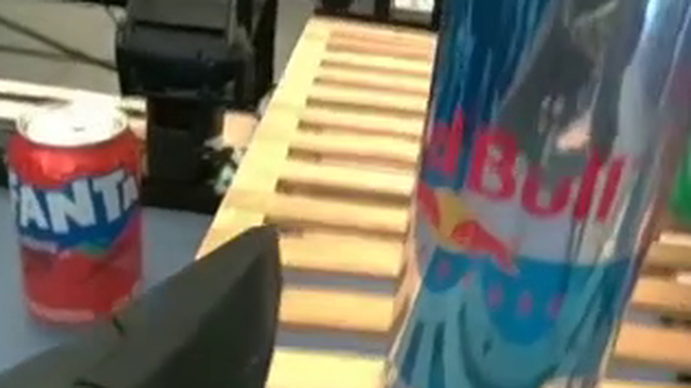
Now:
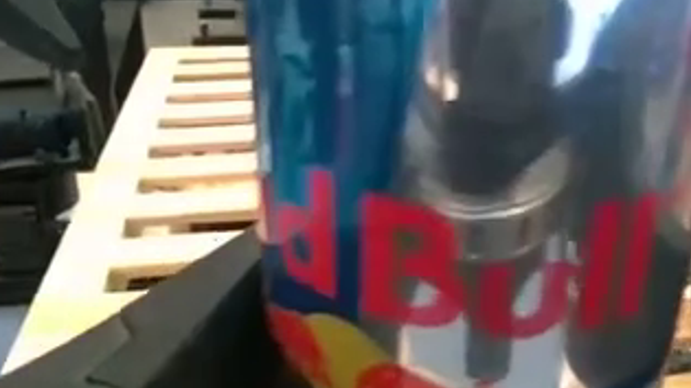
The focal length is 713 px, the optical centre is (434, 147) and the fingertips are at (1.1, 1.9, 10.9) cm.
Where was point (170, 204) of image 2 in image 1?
[316, 141]
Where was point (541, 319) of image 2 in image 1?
[555, 209]
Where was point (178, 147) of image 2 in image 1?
[324, 100]
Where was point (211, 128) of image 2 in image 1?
[347, 89]
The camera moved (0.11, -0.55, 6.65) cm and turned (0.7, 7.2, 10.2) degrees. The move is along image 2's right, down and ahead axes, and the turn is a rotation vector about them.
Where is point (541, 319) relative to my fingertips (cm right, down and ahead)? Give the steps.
Same point in image 1: (555, 209)
Lens distortion: small
Corrected for the turn = (555, 209) rotated by (-0.7, -7.2, -10.2) degrees = (474, 203)
Parallax in y = 203 − 319 = -116 px
Pixels from centre = 203 − 147 = 56 px
Depth = (focal length × move down − pixels from centre × move ahead) / parallax = (713 × (-0.55) − 56 × 6.65) / (-116) = (-392.15 − 372.4) / (-116) = -764.55 / (-116) = 6.6 cm
Right of the camera = (x − centre x) × depth / focal length = (541 − 434) × 6.6 / 713 = 1.0 cm
Down from the camera = (y − centre y) × depth / focal length = (319 − 147) × 6.6 / 713 = 1.6 cm
Offset = (right, down, depth) − fingertips = (1.0, 1.6, 6.6) − (1.1, 1.9, 10.9) = (-0.1, -0.3, -4.3) cm
If I closed now, would that point be between the fingertips? maybe
